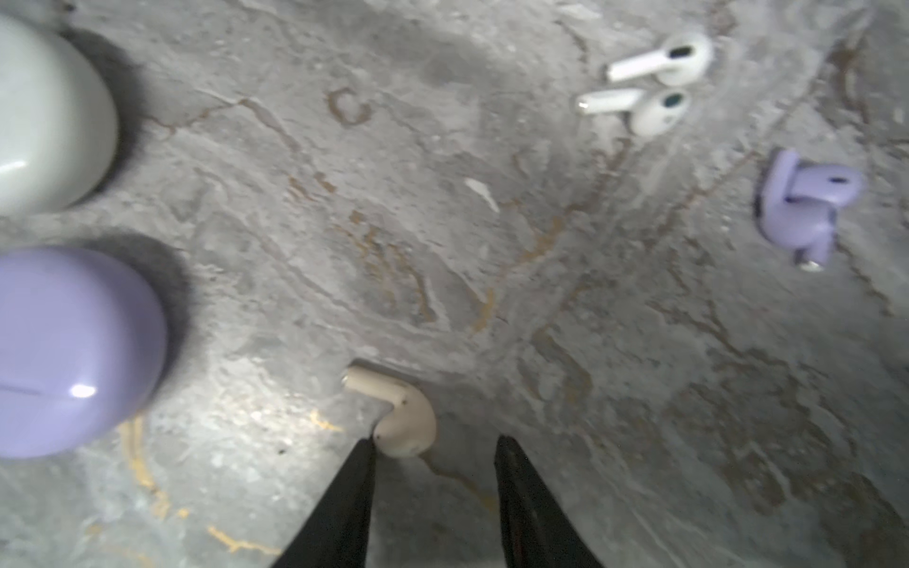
**Is pulling the lavender earbud seen at column 807, row 206 to the left in the photo a way to move it away from the loose cream earbud seen at column 398, row 422?**
No

**A guess about which side of the lavender earbud seen at column 807, row 206 the loose cream earbud seen at column 398, row 422 is on turned out incorrect. Which side was guessed, left or right?**
Right

